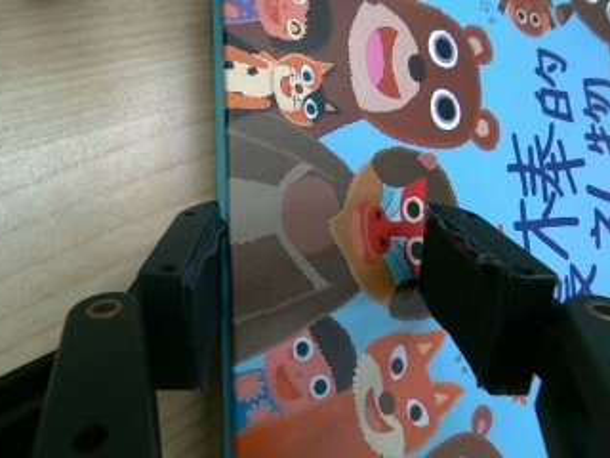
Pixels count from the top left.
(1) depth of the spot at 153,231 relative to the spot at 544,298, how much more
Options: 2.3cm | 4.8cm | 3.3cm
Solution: 3.3cm
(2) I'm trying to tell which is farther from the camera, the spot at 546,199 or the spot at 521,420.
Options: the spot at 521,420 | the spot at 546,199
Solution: the spot at 546,199
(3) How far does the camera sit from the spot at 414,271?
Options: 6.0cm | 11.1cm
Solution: 11.1cm
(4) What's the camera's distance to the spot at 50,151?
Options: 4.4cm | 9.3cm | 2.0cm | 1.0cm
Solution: 9.3cm
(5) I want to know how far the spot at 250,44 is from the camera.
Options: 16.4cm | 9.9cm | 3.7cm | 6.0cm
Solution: 9.9cm
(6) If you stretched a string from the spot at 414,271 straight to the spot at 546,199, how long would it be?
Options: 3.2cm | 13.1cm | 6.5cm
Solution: 6.5cm
